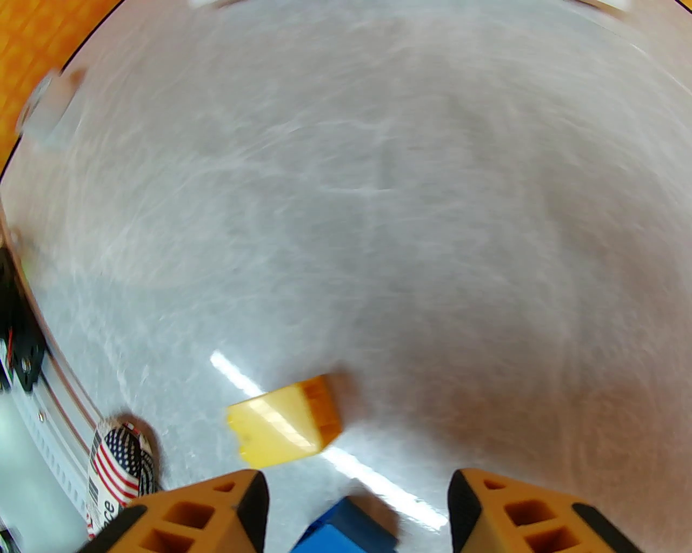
### Camera-to-table at pixel (379, 215) range (cm)? A rough figure will do.
The table at pixel (379, 215) sits about 18 centimeters away.

### Camera-to-loose blue brick at pixel (347, 526) range (cm)? A rough figure will do.
The loose blue brick at pixel (347, 526) sits about 15 centimeters away.

### Camera-to-surface at (100, 246) range (cm)? A rough figure will do.
The surface at (100, 246) sits about 23 centimeters away.

### Camera-to-loose yellow brick at pixel (284, 425) range (cm)? A rough figure will do.
The loose yellow brick at pixel (284, 425) sits about 15 centimeters away.

### Camera-to-surface at (171, 172) range (cm)? A rough figure will do.
The surface at (171, 172) sits about 22 centimeters away.

